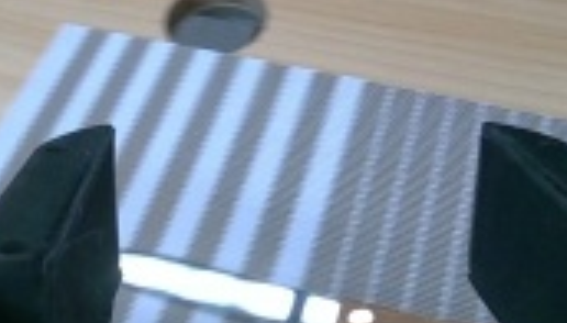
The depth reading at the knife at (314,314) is 10.1 inches.
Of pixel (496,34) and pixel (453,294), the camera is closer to pixel (453,294).
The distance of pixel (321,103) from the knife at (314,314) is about 3.7 inches.
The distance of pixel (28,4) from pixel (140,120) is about 4.0 inches.
